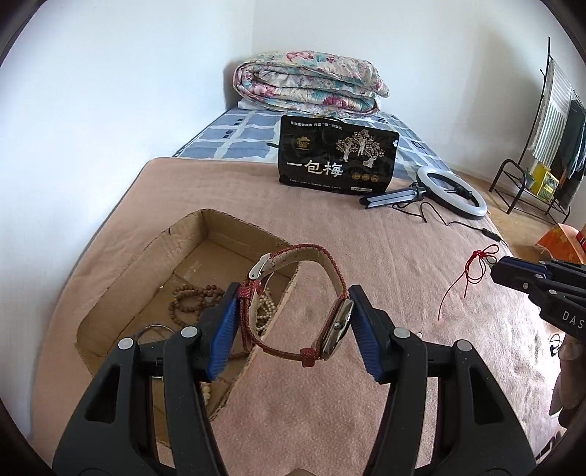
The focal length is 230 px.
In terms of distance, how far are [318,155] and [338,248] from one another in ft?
0.618

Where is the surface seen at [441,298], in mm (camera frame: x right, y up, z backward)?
(233, -108, -293)

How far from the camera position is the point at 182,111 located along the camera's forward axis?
1.936 ft

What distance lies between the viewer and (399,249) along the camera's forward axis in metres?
0.368

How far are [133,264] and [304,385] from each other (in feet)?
0.790

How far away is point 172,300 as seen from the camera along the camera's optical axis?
0.827 feet

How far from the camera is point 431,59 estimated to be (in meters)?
1.011

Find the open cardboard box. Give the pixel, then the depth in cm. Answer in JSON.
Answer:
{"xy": [121, 293], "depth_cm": 20.3}

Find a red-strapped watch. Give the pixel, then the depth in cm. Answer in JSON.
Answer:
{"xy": [331, 275], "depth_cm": 11.3}

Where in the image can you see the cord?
(472, 271)

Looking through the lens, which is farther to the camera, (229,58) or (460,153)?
(460,153)

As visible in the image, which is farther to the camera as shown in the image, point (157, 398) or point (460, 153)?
point (460, 153)

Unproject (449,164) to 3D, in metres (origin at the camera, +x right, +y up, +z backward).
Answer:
(1.345, 0.571, -1.557)

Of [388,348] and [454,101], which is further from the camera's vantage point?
[454,101]

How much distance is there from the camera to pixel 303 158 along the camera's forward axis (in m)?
0.427

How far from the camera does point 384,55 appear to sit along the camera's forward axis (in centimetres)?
107.4

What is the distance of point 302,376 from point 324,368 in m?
0.027

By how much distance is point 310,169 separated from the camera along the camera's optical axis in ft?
1.436

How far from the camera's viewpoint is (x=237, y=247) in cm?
31.5

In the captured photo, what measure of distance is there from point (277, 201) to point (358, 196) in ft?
0.578
